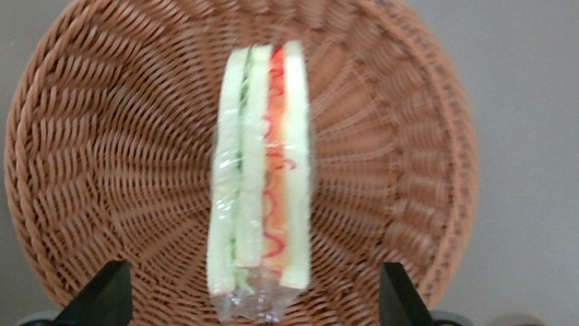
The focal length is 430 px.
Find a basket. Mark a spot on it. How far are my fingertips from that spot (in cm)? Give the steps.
Where the fingertips would meet: pixel (258, 268), depth ≈ 16.3 cm
Basket: pixel (103, 138), depth ≈ 30.3 cm
Forward = object depth − fingertip depth = 30.3 − 16.3 = 14.0 cm
Right of the fingertips ≈ -12.2 cm
Down from the fingertips ≈ -4.8 cm
Total distance = √(forward² + right² + down²) = √(14.0² + (-12.2)² + (-4.8)²) = 19.2 cm
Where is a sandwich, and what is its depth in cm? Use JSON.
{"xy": [263, 171], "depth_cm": 21.0}
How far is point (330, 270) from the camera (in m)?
0.313
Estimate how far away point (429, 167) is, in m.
0.276
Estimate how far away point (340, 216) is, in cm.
30.7
